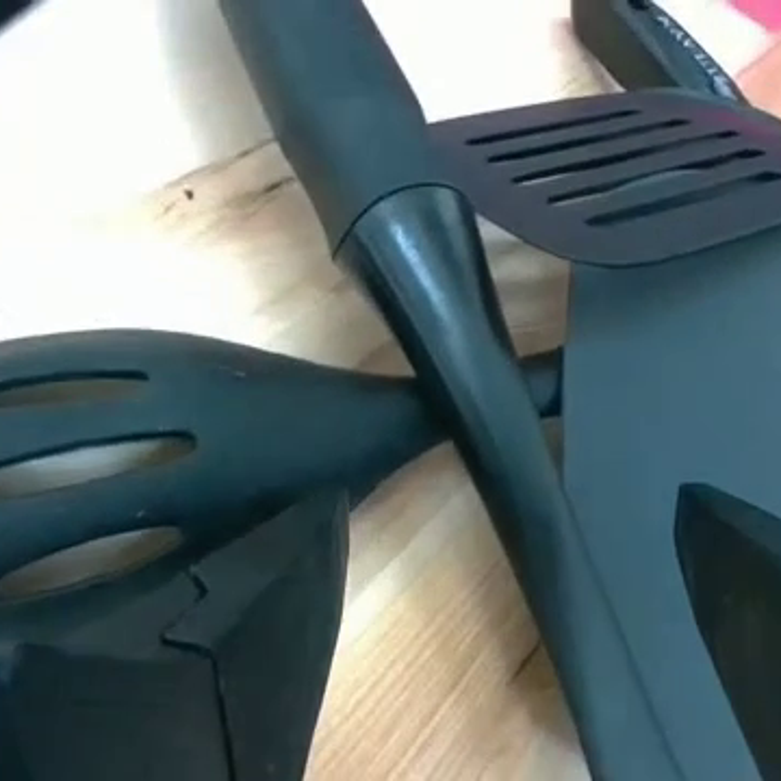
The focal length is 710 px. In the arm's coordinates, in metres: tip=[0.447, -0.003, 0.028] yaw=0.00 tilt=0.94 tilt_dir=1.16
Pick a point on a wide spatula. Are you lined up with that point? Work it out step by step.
Wide spatula: at (779, 413)
Spot straight below the gripper: (420, 572)
Error right in the image ≈ 0.065 m
Error up in the image ≈ 0.033 m
Image right, in the arm's axes = (cos(yaw), sin(yaw)) = (cos(0.00), sin(0.00)) = (1.000, 0.000)
Image up, in the arm's axes = (-sin(yaw), cos(yaw)) = (0.000, 1.000)
Move = error right × image right + error up × image up = 0.065 × (1.000, 0.000) + 0.033 × (0.000, 1.000) = (0.065, 0.033) m
New position = tip + move = (0.447, -0.003) + (0.065, 0.033) = (0.512, 0.030) m
Length of the move = √(0.065² + 0.033²) = 0.073 m
Lined up (within 0.02 m)? 0.073 ≥ 0.02, so no
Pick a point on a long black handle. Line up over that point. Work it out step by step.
Long black handle: at (465, 391)
Spot straight below the gripper: (420, 572)
Error right in the image ≈ -0.007 m, after correcting for the viewing angle (in raw pixels, the point is right of the landing spot)
Error up in the image ≈ 0.024 m
Image right, in the arm's axes = (cos(yaw), sin(yaw)) = (cos(0.00), sin(0.00)) = (1.000, 0.000)
Image up, in the arm's axes = (-sin(yaw), cos(yaw)) = (0.000, 1.000)
Move = error right × image right + error up × image up = -0.007 × (1.000, 0.000) + 0.024 × (0.000, 1.000) = (-0.007, 0.024) m
New position = tip + move = (0.447, -0.003) + (-0.007, 0.024) = (0.440, 0.021) m
Length of the move = √((-0.007)² + 0.024²) = 0.025 m
Already lined up (within 0.02 m)? 0.025 ≥ 0.02, so no
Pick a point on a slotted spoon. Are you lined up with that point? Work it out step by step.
Slotted spoon: at (44, 454)
Spot straight below the gripper: (420, 572)
Error right in the image ≈ -0.069 m
Error up in the image ≈ 0.008 m
Image right, in the arm's axes = (cos(yaw), sin(yaw)) = (cos(0.00), sin(0.00)) = (1.000, 0.000)
Image up, in the arm's axes = (-sin(yaw), cos(yaw)) = (0.000, 1.000)
Move = error right × image right + error up × image up = -0.069 × (1.000, 0.000) + 0.008 × (0.000, 1.000) = (-0.069, 0.008) m
New position = tip + move = (0.447, -0.003) + (-0.069, 0.008) = (0.378, 0.005) m
Length of the move = √((-0.069)² + 0.008²) = 0.069 m
Lined up (within 0.02 m)? 0.069 ≥ 0.02, so no
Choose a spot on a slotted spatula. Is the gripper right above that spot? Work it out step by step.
Slotted spatula: at (649, 176)
Spot straight below the gripper: (420, 572)
Error right in the image ≈ 0.029 m
Error up in the image ≈ 0.077 m
Image right, in the arm's axes = (cos(yaw), sin(yaw)) = (cos(0.00), sin(0.00)) = (1.000, 0.000)
Image up, in the arm's axes = (-sin(yaw), cos(yaw)) = (0.000, 1.000)
Move = error right × image right + error up × image up = 0.029 × (1.000, 0.000) + 0.077 × (0.000, 1.000) = (0.029, 0.077) m
New position = tip + move = (0.447, -0.003) + (0.029, 0.077) = (0.476, 0.074) m
Length of the move = √(0.029² + 0.077²) = 0.082 m
Lined up (within 0.02 m)? 0.082 ≥ 0.02, so no
